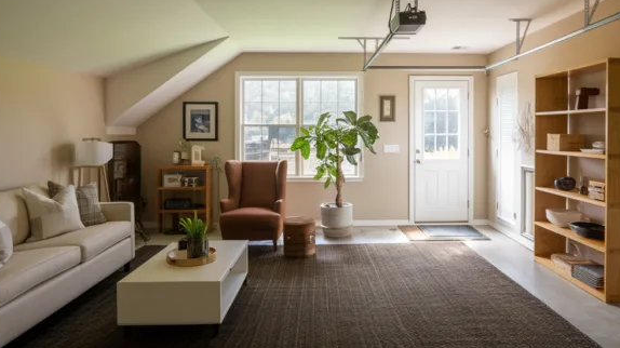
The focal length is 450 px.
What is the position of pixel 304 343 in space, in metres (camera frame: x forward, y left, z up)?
(2.87, 0.04, -1.07)

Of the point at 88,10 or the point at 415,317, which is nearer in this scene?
the point at 415,317

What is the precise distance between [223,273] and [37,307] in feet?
3.87

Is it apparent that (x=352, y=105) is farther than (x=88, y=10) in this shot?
Yes

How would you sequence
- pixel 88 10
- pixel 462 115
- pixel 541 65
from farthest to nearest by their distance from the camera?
pixel 462 115
pixel 541 65
pixel 88 10

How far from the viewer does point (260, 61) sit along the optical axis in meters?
6.57

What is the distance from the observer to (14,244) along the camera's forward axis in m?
3.65

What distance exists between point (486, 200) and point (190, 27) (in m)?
4.72

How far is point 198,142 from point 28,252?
348 centimetres

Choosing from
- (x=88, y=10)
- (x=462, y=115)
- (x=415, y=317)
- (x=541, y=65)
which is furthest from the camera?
(x=462, y=115)

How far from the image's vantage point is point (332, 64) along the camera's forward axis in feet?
21.5

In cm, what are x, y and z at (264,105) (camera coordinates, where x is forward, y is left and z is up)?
(668, 68, 102)

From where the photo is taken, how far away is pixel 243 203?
19.2 feet

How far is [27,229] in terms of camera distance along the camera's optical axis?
3836 mm

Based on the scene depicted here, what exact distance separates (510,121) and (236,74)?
3.85m

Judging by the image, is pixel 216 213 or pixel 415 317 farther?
pixel 216 213

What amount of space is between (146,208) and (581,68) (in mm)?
5649

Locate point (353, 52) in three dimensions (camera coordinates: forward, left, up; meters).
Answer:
(6.49, -0.64, 1.77)

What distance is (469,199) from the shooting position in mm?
6610

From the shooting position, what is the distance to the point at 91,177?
566cm

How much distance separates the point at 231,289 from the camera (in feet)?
11.3

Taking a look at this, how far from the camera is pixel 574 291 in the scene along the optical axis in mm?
3735

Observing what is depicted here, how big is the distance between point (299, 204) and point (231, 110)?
5.57ft
